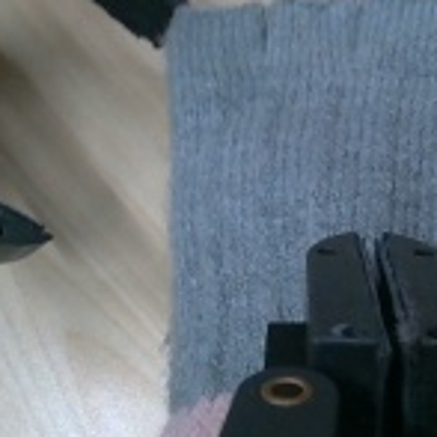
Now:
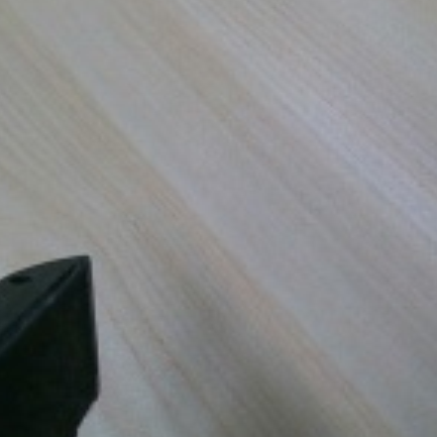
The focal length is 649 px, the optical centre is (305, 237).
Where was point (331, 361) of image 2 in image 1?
out of view
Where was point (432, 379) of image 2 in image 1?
out of view
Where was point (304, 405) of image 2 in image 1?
out of view
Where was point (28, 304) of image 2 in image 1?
on the gripper
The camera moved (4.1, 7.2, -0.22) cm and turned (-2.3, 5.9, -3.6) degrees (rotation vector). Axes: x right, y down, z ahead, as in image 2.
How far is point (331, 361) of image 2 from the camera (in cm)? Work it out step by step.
Match in image 1: out of view, so can't triangulate
Depth by eye ≈ 12.5 cm
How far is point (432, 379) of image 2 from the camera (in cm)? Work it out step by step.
Match in image 1: out of view, so can't triangulate
Depth by eye ≈ 12.1 cm
